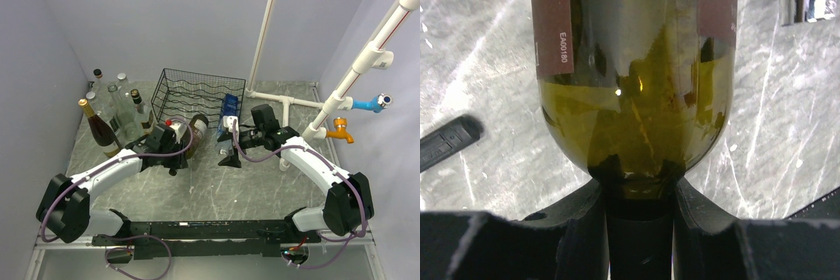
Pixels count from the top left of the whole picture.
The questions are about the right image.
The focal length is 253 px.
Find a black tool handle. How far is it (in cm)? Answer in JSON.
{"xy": [443, 143], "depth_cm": 15.9}
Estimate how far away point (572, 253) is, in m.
0.07
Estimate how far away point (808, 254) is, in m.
0.03
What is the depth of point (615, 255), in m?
0.10
